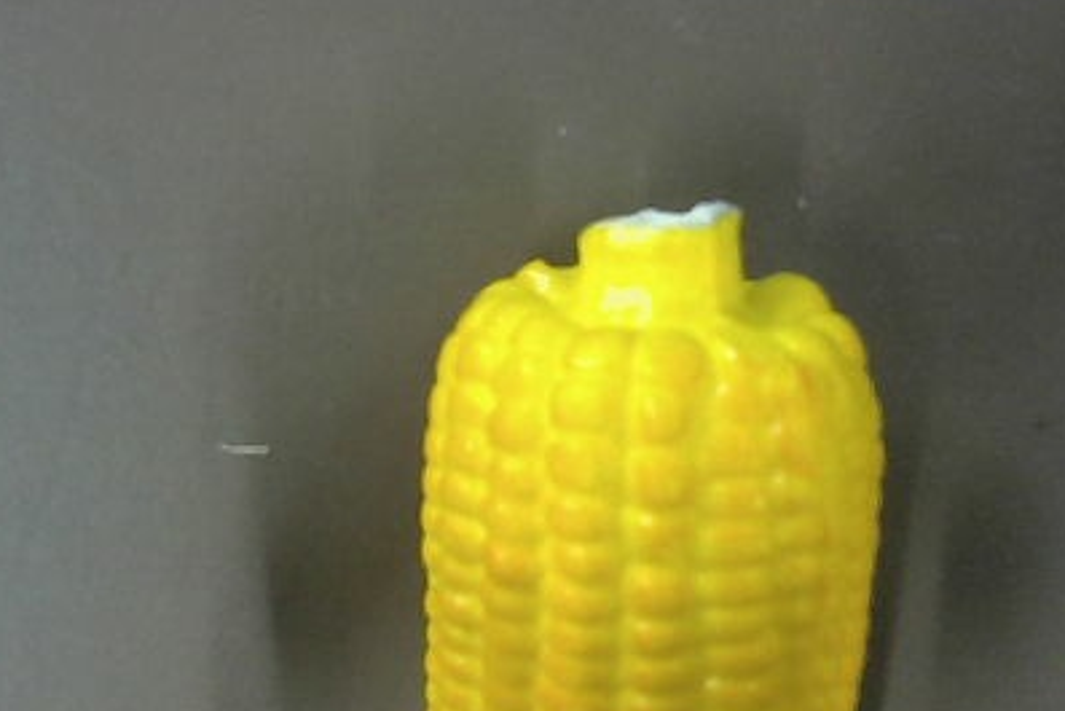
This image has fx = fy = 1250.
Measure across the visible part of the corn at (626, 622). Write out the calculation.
Real size ≈ 4.9 cm
Edges: (427, 622), (865, 622)
Size in pixels = 865 − 427 = 438 px
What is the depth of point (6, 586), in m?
0.17
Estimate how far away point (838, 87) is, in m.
0.16
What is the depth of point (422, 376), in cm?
16.5
